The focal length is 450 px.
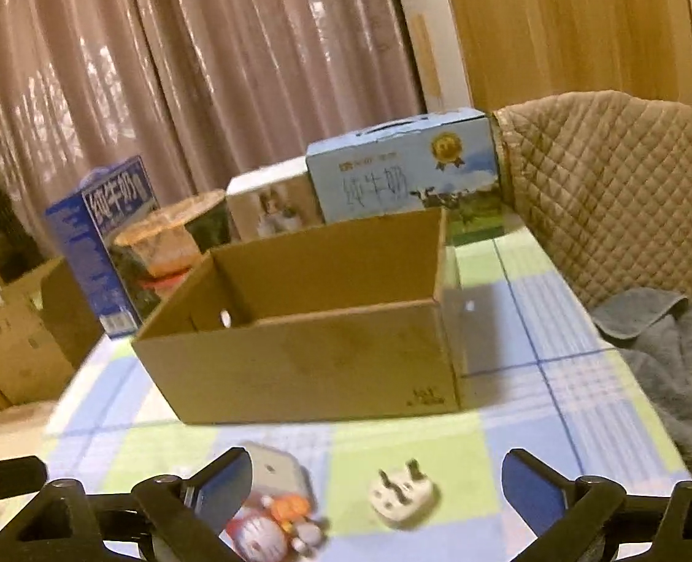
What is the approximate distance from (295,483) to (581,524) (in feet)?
1.12

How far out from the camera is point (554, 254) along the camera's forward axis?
30.38 inches

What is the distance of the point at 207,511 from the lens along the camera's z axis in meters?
0.09

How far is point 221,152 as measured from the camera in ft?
5.31

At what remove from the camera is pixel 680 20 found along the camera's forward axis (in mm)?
612

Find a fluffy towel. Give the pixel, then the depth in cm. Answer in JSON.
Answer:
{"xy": [667, 350], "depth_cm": 66.7}

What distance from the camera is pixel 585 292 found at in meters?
0.80

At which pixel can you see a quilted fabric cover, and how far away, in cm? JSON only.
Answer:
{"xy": [599, 190], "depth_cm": 73.2}

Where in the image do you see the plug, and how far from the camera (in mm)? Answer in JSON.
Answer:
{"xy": [400, 497], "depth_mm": 321}

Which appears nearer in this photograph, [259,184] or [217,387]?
[217,387]

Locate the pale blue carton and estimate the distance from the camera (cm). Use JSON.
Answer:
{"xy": [402, 169], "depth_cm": 65.3}

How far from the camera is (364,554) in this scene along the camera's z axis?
309 mm

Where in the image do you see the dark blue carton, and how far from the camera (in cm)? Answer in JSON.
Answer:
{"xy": [103, 239], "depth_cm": 68.8}

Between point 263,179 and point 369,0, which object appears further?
point 369,0

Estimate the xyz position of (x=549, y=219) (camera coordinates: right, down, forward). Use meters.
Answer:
(0.357, -0.118, 0.755)

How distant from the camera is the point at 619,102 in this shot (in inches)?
26.52

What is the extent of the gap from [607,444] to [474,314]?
0.25m

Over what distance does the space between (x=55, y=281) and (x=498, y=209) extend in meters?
1.25

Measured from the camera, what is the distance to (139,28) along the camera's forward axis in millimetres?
1381

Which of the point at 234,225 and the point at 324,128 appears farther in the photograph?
the point at 324,128

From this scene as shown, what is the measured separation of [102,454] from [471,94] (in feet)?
2.62

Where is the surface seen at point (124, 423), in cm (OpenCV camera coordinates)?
(-30.5, 18.3, 55.2)
